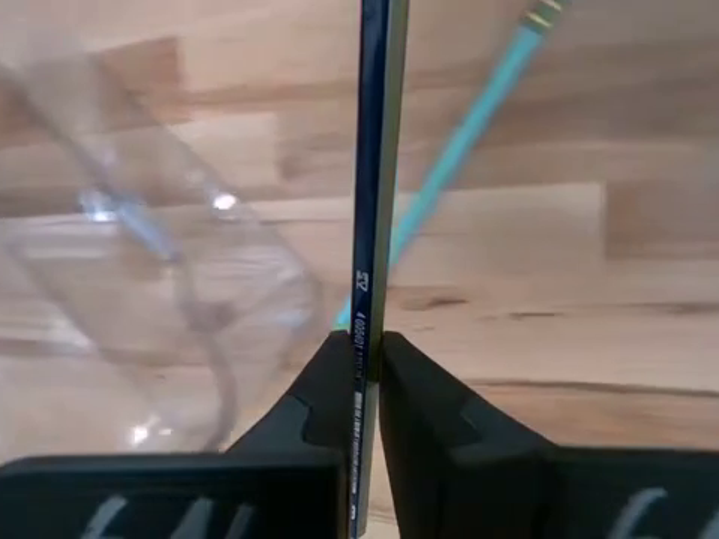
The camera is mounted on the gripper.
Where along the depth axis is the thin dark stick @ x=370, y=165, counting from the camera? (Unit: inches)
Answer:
The camera's distance to the thin dark stick @ x=370, y=165 comes out to 3.6 inches.
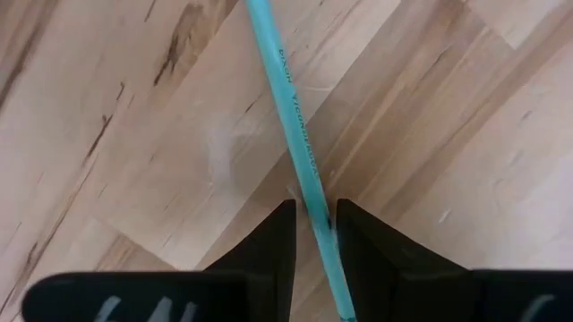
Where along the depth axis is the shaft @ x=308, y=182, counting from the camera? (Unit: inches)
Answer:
The camera's distance to the shaft @ x=308, y=182 comes out to 4.2 inches.
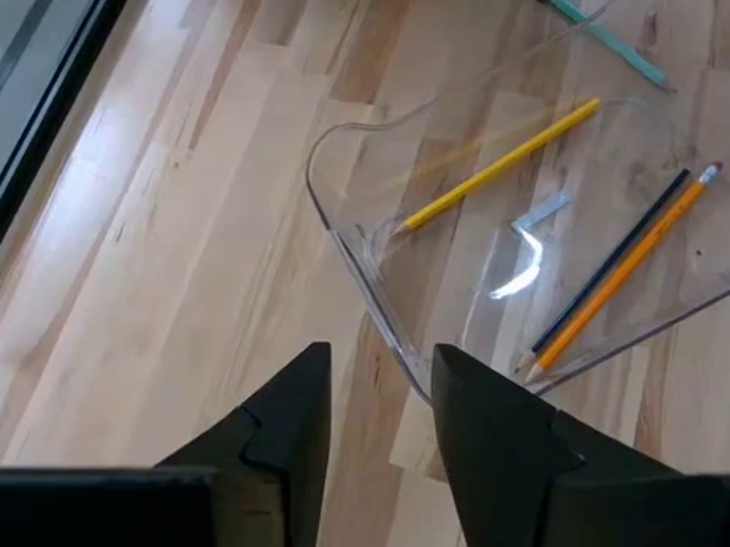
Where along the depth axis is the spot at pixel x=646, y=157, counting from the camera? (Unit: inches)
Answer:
The camera's distance to the spot at pixel x=646, y=157 comes out to 14.2 inches.
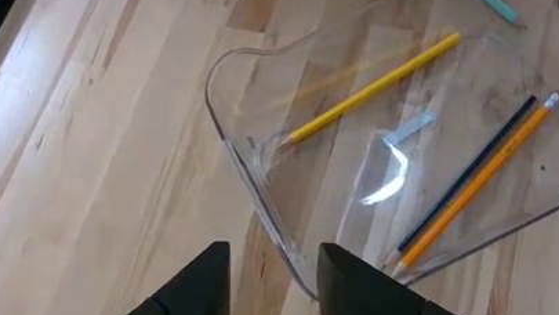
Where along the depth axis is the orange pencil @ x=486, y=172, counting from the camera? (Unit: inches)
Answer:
The camera's distance to the orange pencil @ x=486, y=172 comes out to 13.6 inches.
